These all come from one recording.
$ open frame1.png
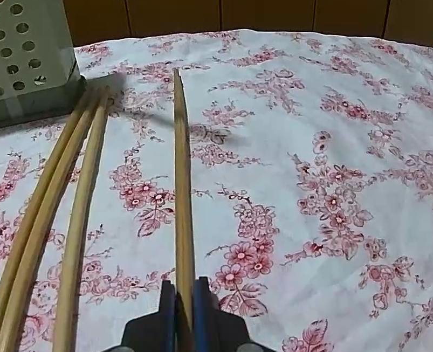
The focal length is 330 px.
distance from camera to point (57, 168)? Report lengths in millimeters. 180
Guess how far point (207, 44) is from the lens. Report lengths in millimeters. 312
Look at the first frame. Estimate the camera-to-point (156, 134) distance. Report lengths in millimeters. 207
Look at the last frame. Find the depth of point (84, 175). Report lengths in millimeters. 176
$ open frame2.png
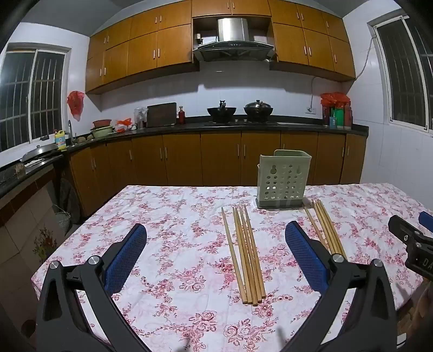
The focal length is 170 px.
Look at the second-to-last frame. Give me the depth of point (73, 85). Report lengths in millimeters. 231
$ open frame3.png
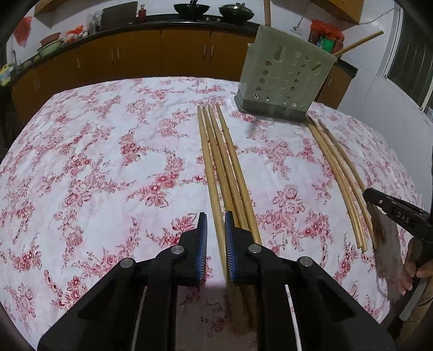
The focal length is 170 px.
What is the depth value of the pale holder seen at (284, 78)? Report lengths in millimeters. 201
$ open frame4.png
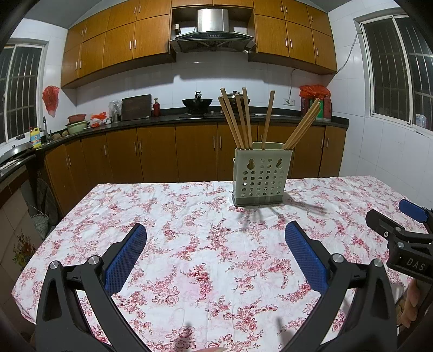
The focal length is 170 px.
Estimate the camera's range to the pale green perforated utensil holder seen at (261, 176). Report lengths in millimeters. 374
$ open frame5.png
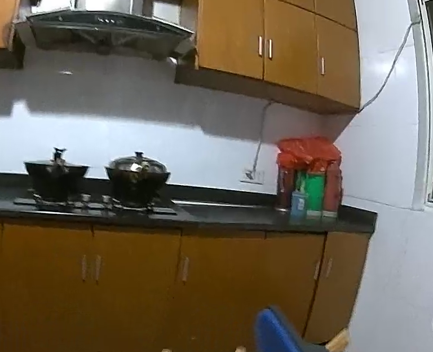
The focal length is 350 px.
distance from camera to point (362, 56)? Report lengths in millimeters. 2093
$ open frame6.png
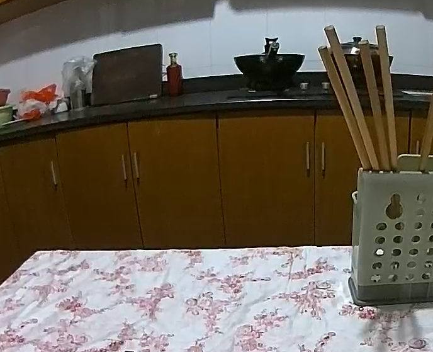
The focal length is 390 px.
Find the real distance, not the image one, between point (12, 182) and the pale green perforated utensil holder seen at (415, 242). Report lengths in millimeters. 1898
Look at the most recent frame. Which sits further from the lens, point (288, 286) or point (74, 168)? point (74, 168)
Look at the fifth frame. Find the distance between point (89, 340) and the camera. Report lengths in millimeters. 1354
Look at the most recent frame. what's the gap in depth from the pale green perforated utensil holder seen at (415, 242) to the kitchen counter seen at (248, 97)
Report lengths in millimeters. 1239
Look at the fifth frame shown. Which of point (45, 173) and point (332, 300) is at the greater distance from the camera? point (332, 300)
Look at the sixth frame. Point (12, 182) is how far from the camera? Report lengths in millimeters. 1779
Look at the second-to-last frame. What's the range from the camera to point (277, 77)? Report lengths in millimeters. 1867
